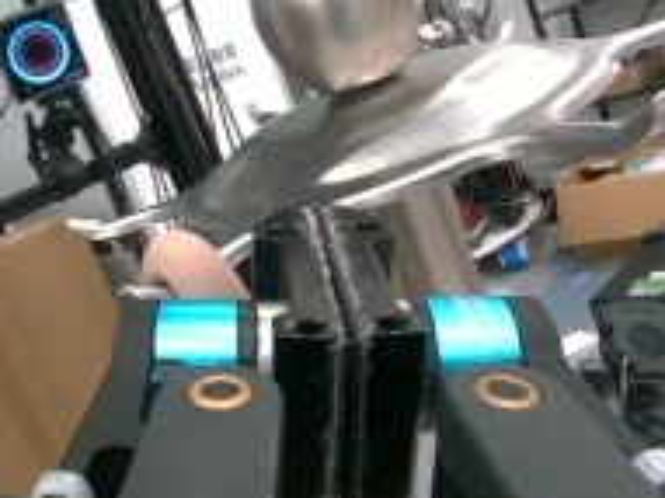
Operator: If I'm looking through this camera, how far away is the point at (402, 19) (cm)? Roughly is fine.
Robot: 14 cm.
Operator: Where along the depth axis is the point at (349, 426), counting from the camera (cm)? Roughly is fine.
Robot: 9 cm.
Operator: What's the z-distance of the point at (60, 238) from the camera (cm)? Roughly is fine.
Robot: 202 cm.
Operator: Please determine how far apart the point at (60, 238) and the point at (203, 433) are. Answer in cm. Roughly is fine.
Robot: 209 cm.
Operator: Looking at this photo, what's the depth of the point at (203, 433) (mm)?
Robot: 65 mm.
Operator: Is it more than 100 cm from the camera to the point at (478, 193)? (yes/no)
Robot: Yes.
